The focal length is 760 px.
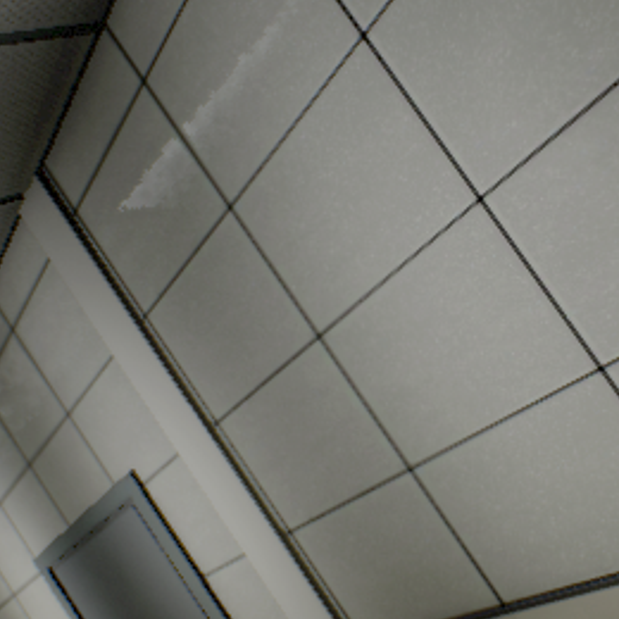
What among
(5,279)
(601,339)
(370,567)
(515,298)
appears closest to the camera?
(601,339)

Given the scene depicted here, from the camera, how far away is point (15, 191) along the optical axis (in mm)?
3236

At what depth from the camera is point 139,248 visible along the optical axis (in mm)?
2939

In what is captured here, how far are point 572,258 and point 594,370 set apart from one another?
0.28m

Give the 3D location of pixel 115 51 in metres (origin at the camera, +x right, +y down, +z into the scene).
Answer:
(-0.59, -0.83, 2.56)

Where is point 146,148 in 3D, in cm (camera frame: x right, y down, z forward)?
(-51, -54, 265)

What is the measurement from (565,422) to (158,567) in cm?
264

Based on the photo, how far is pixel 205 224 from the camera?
2586 millimetres

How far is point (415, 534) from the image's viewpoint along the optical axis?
8.04ft

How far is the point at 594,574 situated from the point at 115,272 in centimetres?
206

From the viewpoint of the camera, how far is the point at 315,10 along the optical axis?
1.88 m

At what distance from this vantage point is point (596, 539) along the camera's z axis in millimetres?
1910

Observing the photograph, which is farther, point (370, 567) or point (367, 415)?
point (370, 567)

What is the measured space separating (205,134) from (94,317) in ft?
3.96

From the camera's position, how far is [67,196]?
316 centimetres

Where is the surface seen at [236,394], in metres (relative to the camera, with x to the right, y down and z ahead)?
(-0.23, 0.29, 2.86)

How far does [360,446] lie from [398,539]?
339mm

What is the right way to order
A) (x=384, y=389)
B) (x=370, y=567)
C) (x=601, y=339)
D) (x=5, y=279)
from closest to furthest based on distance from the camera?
(x=601, y=339)
(x=384, y=389)
(x=370, y=567)
(x=5, y=279)

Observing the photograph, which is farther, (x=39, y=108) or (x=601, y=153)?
(x=39, y=108)

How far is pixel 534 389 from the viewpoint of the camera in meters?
1.86

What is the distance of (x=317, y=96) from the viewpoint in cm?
200

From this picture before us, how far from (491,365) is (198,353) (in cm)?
131

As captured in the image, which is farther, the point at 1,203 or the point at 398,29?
the point at 1,203
